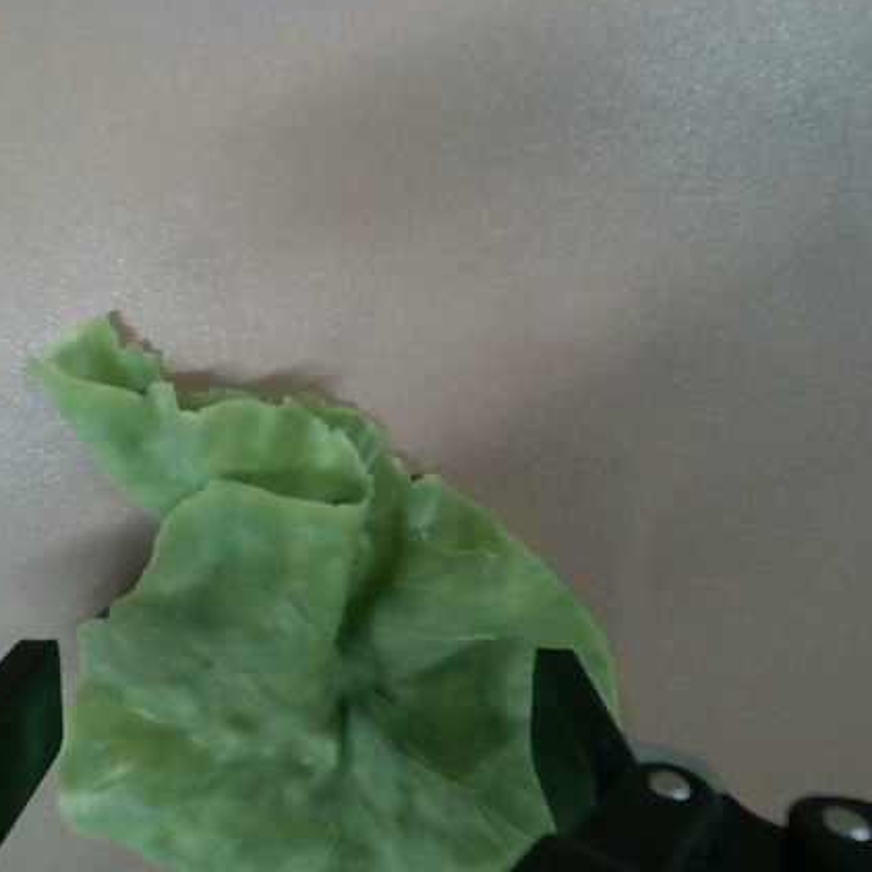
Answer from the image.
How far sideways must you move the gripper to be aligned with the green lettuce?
0.2 cm right

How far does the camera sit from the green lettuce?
15.3 cm

